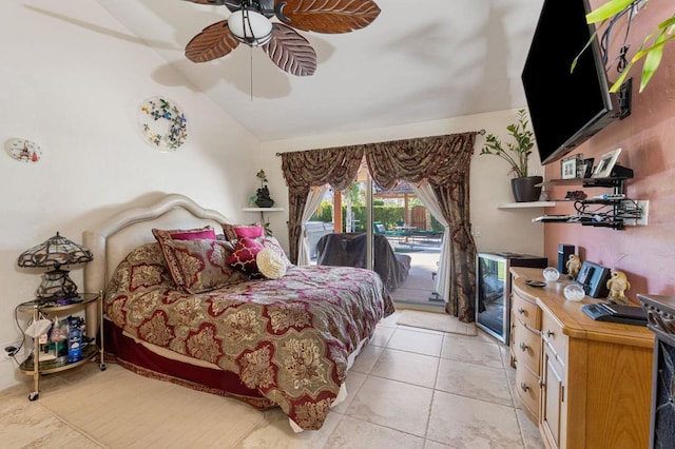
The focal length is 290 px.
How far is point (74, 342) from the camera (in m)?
2.225
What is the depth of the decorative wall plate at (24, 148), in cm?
221.2
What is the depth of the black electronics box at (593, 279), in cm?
164.6
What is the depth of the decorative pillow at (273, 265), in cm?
277.7
